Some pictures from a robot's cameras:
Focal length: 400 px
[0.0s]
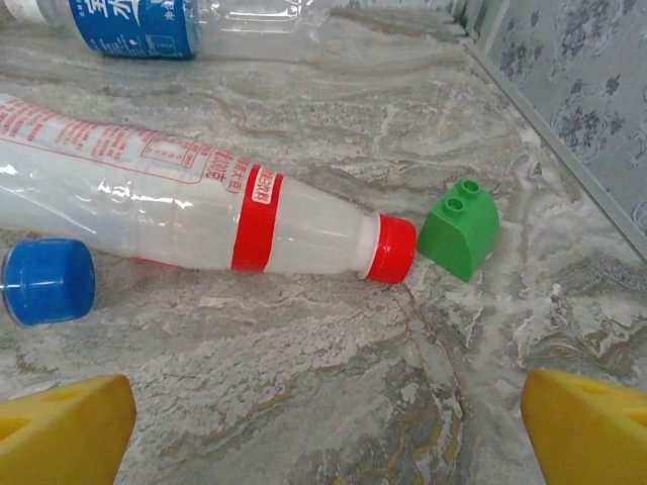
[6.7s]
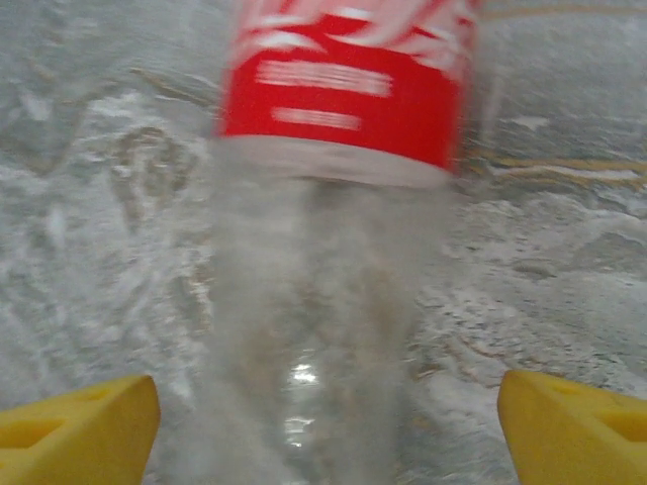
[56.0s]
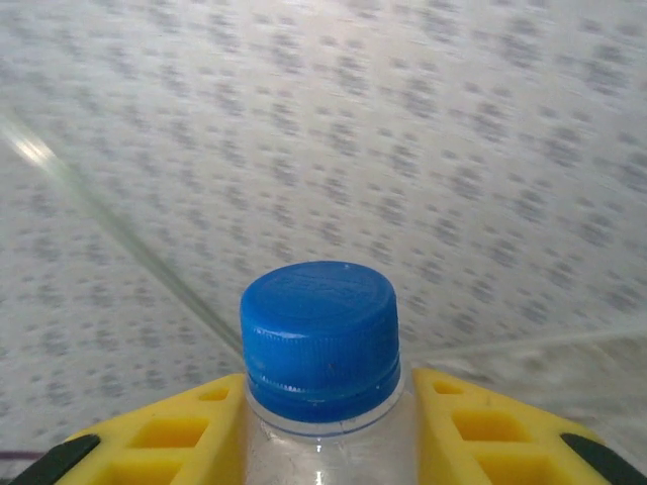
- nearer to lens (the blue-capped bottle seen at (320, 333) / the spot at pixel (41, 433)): The blue-capped bottle seen at (320, 333)
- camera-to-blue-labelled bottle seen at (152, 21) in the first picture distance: 25.1cm
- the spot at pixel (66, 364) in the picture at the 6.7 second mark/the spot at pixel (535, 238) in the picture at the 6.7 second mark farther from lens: The spot at pixel (66, 364) in the picture at the 6.7 second mark
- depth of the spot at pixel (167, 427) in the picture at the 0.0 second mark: 14.1cm
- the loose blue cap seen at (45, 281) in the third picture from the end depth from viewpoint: 13.0cm
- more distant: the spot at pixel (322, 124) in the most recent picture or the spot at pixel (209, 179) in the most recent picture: The spot at pixel (209, 179) in the most recent picture
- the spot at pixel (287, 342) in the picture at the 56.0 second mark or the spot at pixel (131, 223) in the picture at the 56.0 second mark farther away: The spot at pixel (131, 223) in the picture at the 56.0 second mark
